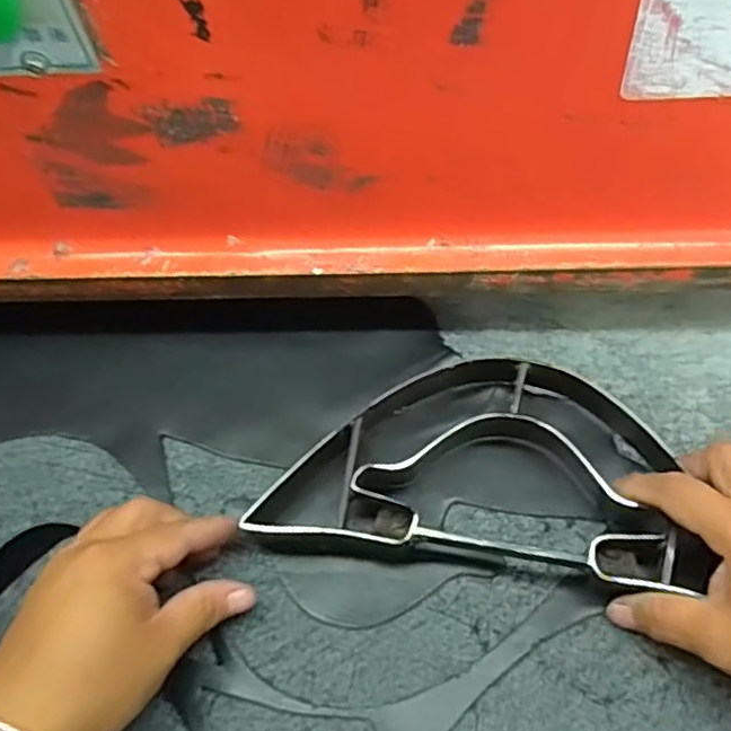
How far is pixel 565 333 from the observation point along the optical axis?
0.46 m

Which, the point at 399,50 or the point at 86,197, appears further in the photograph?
the point at 86,197

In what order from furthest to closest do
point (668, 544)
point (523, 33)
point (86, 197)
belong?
point (86, 197) → point (668, 544) → point (523, 33)

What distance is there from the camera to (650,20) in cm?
29.1

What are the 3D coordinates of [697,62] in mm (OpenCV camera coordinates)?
(153, -139, 307)

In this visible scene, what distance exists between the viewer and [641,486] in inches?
14.06

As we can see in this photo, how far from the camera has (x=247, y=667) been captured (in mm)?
374

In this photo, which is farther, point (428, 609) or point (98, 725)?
point (428, 609)

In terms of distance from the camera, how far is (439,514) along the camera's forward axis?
0.40 meters

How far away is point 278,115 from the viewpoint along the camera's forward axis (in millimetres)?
346

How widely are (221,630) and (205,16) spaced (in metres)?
0.30

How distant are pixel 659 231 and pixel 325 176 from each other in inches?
7.86

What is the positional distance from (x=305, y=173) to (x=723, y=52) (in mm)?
213

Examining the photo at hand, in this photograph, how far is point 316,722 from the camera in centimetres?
35.8

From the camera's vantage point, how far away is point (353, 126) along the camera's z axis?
0.35m

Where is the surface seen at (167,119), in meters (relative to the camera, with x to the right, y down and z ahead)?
(-0.100, -0.125, 0.352)

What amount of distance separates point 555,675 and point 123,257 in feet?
1.11

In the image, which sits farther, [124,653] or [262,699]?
[262,699]

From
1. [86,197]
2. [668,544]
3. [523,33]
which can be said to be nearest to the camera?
[523,33]

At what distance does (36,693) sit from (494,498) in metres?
0.24

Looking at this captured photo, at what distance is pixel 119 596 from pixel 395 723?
5.70 inches

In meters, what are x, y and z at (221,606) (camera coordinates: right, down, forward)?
(-0.070, 0.118, 0.361)

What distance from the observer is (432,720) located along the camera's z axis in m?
0.35
